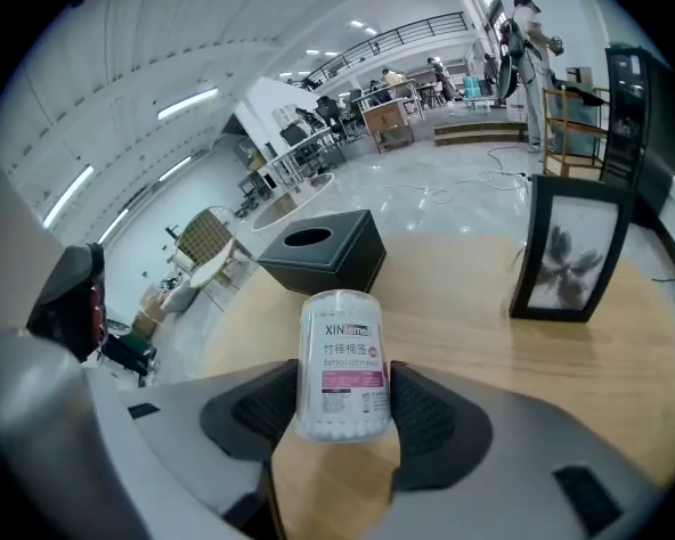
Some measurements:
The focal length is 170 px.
Q: Give me the depth of the tissue box seen at (x=320, y=252). Give it in millimeters. No need to be exact. Return JSON.
A: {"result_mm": 232}
Q: Please determine whether pixel (x=469, y=206) is closer to the camera than pixel (x=351, y=172). Return JSON.
A: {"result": true}
Q: Which is nearer to the camera, would you say: pixel (x=319, y=211) or pixel (x=446, y=254)? Return JSON.
A: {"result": "pixel (x=446, y=254)"}
Q: Depth estimate for pixel (x=404, y=341), please. Give it in millimeters. No need to be exact. Return JSON.
A: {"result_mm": 198}
